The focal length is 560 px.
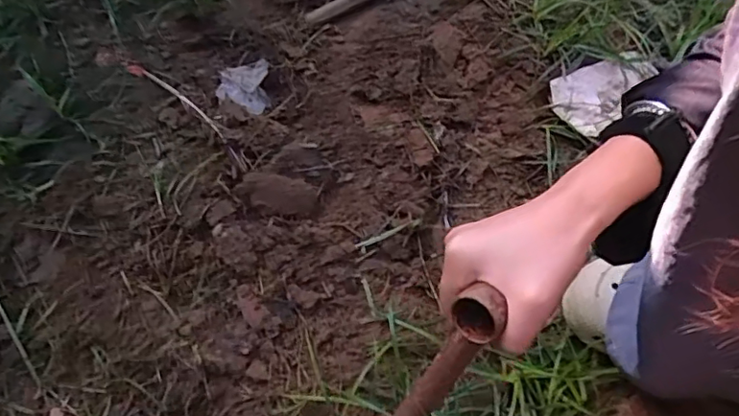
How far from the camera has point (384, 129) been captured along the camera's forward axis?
652mm

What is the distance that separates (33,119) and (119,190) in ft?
0.44

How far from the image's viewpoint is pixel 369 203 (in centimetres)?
58.8

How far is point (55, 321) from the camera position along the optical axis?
521mm

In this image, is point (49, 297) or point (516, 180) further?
point (516, 180)

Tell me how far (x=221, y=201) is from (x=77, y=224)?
141 mm

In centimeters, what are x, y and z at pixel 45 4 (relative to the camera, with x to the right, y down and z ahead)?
(-40.8, -25.7, 70.9)

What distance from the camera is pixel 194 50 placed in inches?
27.56

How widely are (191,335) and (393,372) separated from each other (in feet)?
0.60

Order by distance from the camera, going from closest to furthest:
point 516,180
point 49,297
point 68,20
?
1. point 49,297
2. point 516,180
3. point 68,20

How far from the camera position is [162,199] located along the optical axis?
22.11 inches

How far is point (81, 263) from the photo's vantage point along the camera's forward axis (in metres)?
0.54

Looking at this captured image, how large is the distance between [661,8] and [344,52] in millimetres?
424

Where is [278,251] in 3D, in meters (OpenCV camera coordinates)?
(-0.087, 0.042, 0.540)

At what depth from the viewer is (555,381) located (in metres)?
0.48

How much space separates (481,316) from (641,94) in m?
0.18

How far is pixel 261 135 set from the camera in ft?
1.92

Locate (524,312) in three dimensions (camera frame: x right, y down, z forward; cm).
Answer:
(8.5, 5.7, 30.9)

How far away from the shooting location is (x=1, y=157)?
600 mm

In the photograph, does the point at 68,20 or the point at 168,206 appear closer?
the point at 168,206

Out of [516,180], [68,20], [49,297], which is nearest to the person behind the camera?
[49,297]

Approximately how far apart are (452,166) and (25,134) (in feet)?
1.52

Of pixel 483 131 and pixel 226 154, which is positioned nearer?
pixel 226 154
